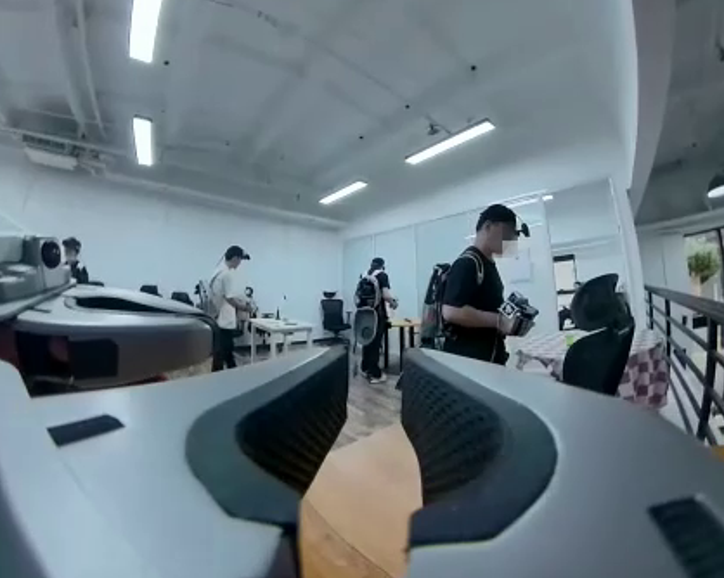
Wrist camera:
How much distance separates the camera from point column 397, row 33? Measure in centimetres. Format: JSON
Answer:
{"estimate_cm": 186.9}
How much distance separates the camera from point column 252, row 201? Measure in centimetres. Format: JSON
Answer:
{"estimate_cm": 473.9}
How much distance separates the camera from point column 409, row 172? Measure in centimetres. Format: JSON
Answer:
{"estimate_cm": 461.5}
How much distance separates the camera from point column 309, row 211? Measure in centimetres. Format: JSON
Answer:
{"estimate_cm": 553.5}
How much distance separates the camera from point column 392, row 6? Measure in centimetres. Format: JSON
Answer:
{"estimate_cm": 153.8}
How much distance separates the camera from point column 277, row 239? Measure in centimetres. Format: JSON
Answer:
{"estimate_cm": 548.0}
